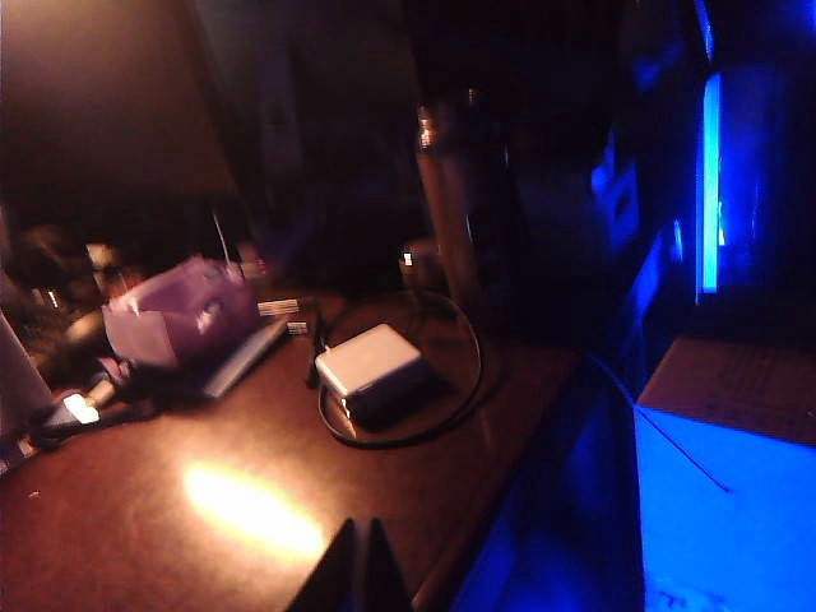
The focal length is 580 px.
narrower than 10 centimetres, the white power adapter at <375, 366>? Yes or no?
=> Yes.
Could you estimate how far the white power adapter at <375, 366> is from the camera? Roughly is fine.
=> The estimated depth of the white power adapter at <375, 366> from the camera is 50 centimetres.
